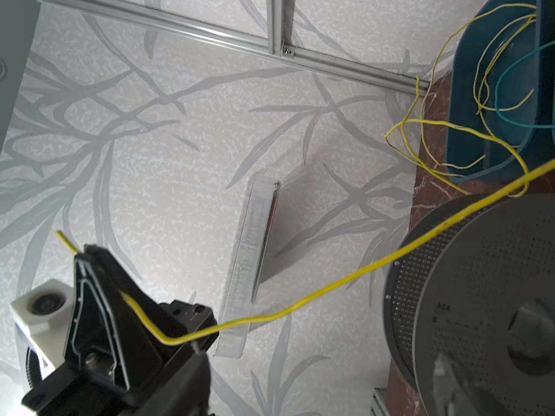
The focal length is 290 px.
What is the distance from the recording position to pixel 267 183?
633 millimetres

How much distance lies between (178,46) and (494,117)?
27.72 inches

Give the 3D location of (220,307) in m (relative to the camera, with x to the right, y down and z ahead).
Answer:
(-0.125, 0.216, 0.707)

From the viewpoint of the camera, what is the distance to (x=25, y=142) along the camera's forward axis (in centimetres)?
73.3

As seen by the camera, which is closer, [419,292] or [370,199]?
[419,292]

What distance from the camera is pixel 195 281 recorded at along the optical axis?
72.1 centimetres

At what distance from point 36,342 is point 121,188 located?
1.771 ft

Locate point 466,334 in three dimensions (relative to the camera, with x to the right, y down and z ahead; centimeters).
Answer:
(13.4, 8.4, 19.1)

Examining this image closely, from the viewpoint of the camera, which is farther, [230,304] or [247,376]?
[247,376]

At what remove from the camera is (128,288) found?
0.634 ft

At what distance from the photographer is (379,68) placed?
700 millimetres

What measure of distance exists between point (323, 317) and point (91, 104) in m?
0.724

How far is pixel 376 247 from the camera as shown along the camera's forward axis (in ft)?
2.359

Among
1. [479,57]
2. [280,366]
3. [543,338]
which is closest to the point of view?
[543,338]

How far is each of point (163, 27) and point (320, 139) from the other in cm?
44.6

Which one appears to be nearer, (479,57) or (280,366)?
(479,57)

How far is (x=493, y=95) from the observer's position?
15.97 inches

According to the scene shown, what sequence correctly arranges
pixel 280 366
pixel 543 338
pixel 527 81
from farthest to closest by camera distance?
1. pixel 280 366
2. pixel 527 81
3. pixel 543 338

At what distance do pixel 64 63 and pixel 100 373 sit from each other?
77.7 cm

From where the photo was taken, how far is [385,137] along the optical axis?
71.6 centimetres

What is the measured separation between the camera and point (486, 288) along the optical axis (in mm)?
188

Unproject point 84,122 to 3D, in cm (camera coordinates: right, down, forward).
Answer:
(-43.7, -18.7, 73.5)

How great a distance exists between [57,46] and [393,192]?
866mm
